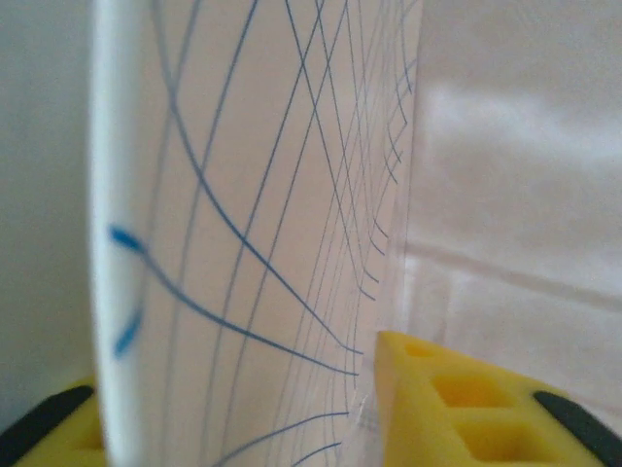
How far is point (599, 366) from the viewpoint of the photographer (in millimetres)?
454

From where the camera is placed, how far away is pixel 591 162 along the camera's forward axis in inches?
11.47

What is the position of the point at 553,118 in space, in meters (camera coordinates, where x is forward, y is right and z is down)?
(0.281, 0.182, -0.085)

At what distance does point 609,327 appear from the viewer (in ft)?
1.32

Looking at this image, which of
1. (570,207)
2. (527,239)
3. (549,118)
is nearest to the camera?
(549,118)

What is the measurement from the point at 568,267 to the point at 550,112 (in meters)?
0.17

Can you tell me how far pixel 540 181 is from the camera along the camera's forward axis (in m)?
0.32

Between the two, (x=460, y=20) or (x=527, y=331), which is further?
(x=527, y=331)

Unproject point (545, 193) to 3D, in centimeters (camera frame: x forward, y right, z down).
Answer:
(32.5, 20.3, -3.3)

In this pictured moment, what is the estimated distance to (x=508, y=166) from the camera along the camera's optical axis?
1.060 feet

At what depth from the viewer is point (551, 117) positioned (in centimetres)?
28.1

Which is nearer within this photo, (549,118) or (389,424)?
(389,424)

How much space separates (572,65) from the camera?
0.829 feet

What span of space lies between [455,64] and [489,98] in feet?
0.12

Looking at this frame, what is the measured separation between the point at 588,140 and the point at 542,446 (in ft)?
1.00

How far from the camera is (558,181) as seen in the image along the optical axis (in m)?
0.31

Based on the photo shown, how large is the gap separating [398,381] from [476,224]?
1.132ft
